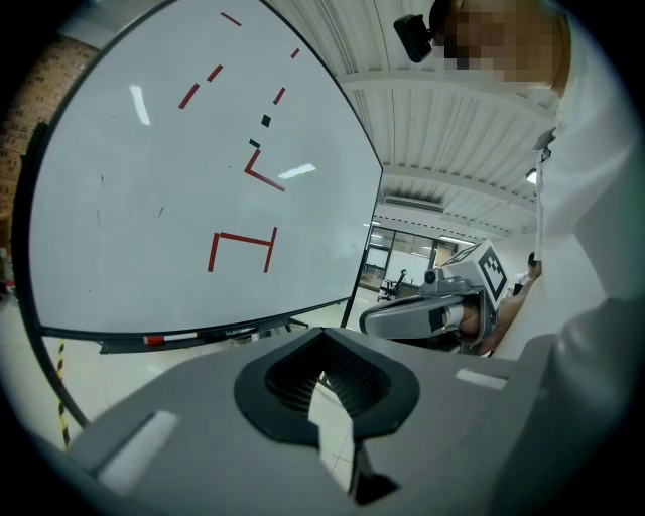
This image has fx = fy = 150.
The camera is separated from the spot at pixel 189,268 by 23.5 centimeters.
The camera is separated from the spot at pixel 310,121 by 37.4 centimeters.
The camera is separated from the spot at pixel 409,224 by 447.5 centimeters.
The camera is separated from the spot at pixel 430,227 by 431.4 centimeters.
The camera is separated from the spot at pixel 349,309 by 96.2 centimeters.
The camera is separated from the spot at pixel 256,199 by 32.1 centimeters.
